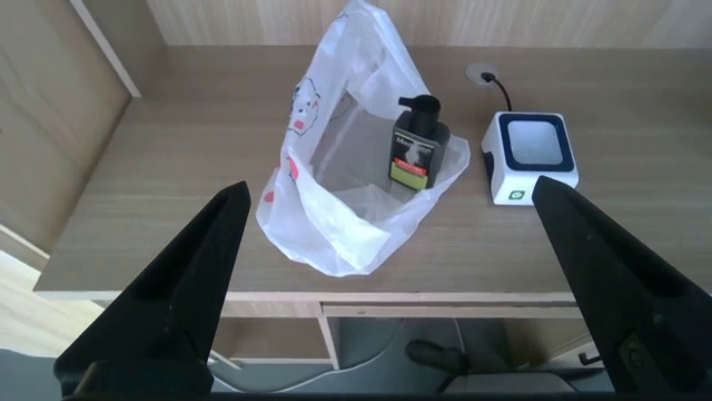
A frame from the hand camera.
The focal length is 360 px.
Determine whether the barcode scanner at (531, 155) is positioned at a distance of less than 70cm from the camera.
Yes.
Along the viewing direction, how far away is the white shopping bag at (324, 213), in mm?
377mm.
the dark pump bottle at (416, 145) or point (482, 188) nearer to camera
The dark pump bottle at (416, 145).
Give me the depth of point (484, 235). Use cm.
46.5cm.
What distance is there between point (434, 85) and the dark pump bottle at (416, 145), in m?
0.240m.
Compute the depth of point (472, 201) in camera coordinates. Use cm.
49.3cm.
